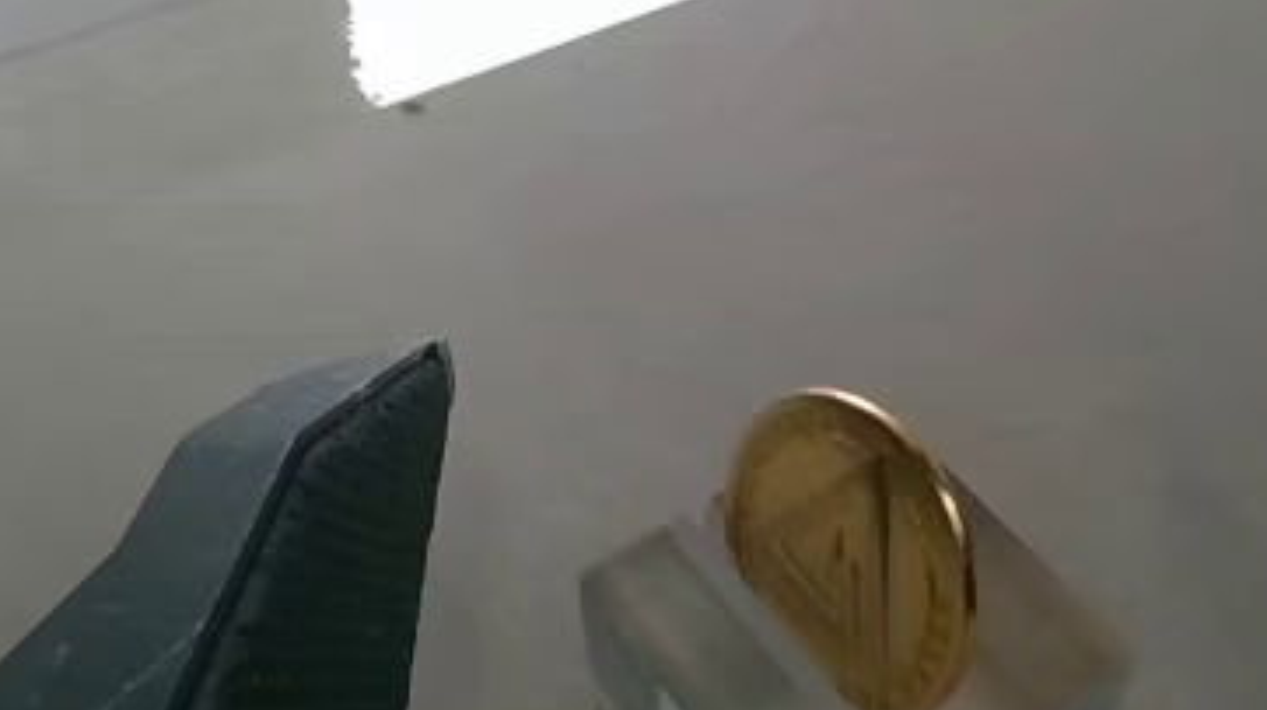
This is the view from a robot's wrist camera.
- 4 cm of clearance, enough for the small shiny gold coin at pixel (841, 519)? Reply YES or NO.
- YES.
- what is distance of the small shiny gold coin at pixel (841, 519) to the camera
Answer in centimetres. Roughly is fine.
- Roughly 11 cm from the viewpoint.
